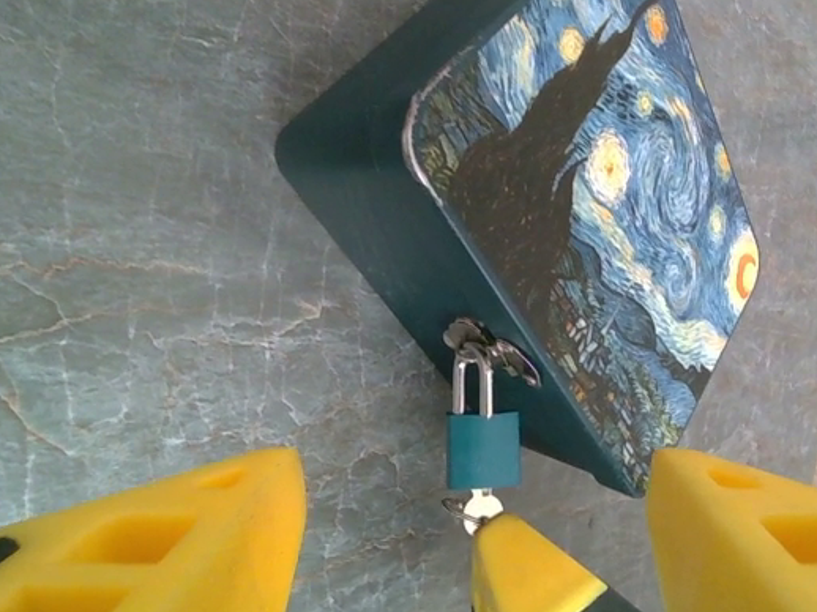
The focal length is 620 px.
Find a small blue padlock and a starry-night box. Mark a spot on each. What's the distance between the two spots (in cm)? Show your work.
Small blue padlock: at (483, 447), depth ≈ 19.9 cm
Starry-night box: at (601, 185), depth ≈ 19.4 cm
Gap in the image plane ≈ 9.1 cm
Depth gap = 19.9 - 19.4 = 0.5 cm
Straight-line distance = √(gap in the image plane² + depth gap²) = √(9.1² + 0.5²) = 9.1 cm
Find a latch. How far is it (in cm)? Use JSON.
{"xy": [497, 347], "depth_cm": 18.9}
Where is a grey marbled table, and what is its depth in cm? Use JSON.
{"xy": [128, 106], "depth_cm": 17.0}
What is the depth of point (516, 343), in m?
0.18
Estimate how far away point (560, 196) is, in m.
0.18
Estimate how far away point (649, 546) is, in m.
0.38
